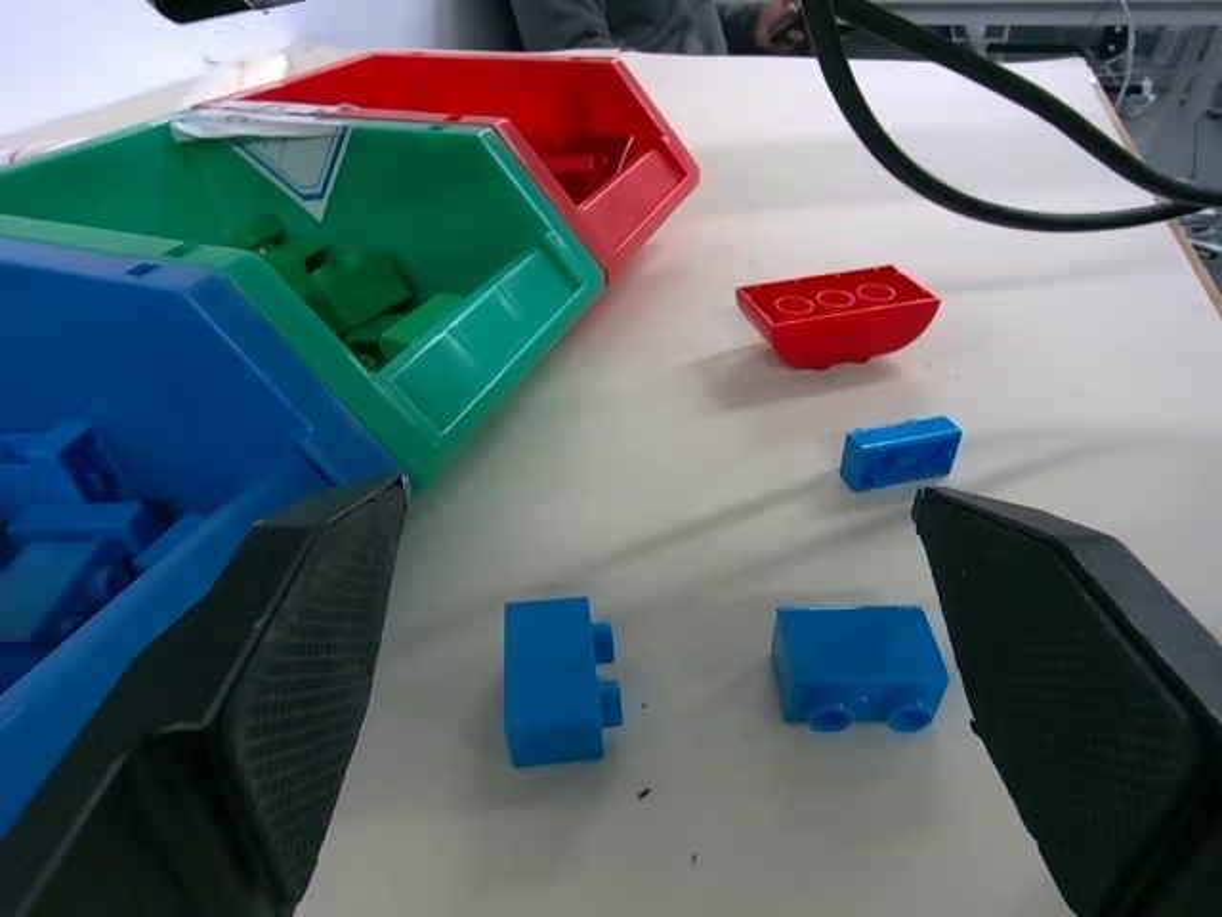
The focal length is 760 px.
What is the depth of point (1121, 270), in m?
0.313
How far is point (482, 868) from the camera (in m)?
0.136
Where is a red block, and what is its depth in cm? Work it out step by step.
Position in the image: (837, 314)
Endpoints: (759, 330), (938, 305)
Size in pixels = √((938 - 759)² + (330 - 305)²) = 181 px
Actual size ≈ 6.1 cm
Depth = focal length × actual size / size in pixels = 760 × 6.1 / 181 = 25.6 cm
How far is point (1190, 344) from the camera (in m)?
0.266
